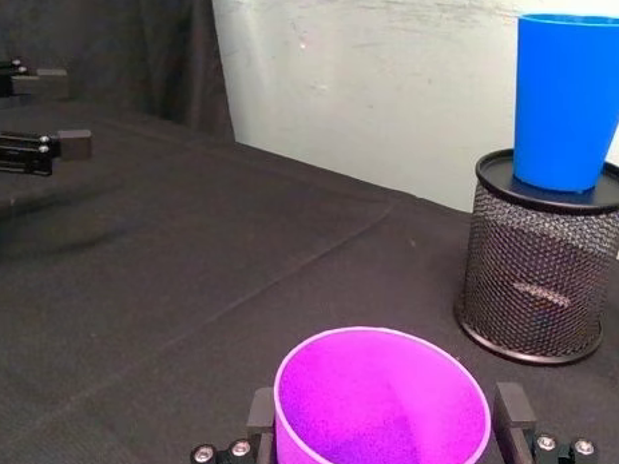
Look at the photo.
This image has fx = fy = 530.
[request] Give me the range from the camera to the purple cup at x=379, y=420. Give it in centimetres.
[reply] About 16.8 centimetres
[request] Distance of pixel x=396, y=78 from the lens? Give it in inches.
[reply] About 31.4 inches
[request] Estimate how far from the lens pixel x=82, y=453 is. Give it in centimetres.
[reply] About 23.9 centimetres
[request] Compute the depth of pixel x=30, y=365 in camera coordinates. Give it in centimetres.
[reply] About 29.3 centimetres
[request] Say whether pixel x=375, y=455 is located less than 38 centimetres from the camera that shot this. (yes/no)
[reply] Yes
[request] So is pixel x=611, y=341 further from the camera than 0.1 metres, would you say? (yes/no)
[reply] Yes
